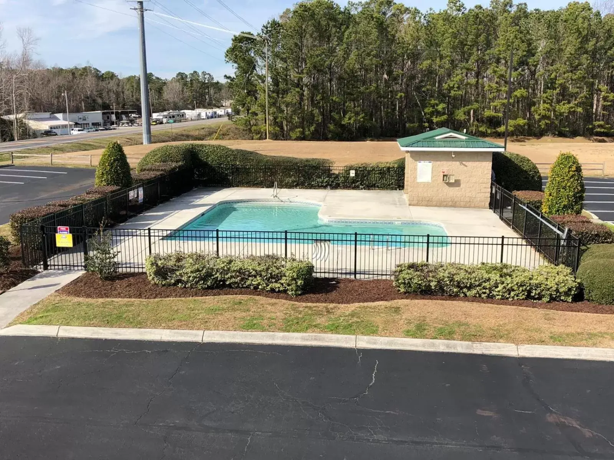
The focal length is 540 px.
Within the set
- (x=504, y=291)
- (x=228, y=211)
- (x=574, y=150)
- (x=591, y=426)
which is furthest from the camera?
(x=574, y=150)

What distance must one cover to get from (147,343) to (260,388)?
2620mm

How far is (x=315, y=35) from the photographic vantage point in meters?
57.9

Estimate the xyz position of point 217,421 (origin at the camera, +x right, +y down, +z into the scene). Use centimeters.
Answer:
(-112, 238, 671)

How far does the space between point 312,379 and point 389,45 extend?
60817 mm

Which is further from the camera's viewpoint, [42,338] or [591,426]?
[42,338]

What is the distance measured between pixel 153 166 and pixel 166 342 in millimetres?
19176

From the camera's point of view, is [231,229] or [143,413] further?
[231,229]

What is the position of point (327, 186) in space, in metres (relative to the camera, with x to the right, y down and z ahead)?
(1.11, -2.43, 29.78)

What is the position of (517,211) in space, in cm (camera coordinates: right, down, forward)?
(735, -66, 1881)

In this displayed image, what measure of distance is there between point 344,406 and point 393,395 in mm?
738

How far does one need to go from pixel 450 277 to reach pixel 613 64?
211 ft

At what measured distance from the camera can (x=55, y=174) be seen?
3466 centimetres

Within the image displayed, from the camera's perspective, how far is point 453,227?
1948cm

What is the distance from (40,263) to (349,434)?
435 inches

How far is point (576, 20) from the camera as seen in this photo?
200 ft

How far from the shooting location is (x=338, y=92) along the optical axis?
62.2 m

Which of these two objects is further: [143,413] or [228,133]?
[228,133]

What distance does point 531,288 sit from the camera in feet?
37.2

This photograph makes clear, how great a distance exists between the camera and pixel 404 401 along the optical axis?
282 inches

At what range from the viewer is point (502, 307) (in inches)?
417

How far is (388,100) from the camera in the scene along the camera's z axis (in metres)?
66.5

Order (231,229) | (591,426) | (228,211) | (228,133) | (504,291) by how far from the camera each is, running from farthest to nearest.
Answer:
(228,133) > (228,211) > (231,229) > (504,291) > (591,426)
